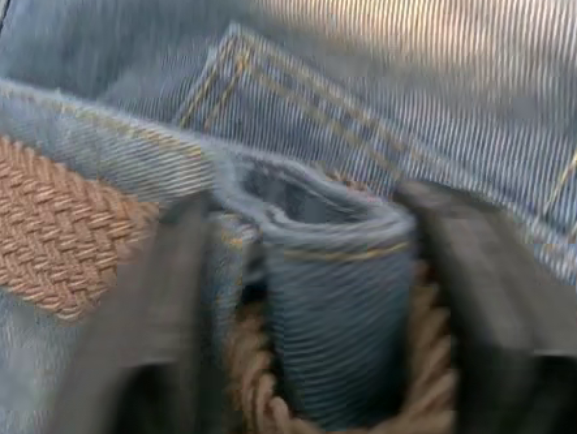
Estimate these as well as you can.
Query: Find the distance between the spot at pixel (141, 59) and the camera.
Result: 121 millimeters
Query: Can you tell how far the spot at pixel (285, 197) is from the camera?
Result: 92 millimeters
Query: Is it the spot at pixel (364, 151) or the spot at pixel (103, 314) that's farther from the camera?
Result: The spot at pixel (364, 151)
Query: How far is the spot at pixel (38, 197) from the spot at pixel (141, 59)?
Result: 41 millimeters
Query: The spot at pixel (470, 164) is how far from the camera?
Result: 97 millimeters
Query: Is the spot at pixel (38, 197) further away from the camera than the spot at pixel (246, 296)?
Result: Yes
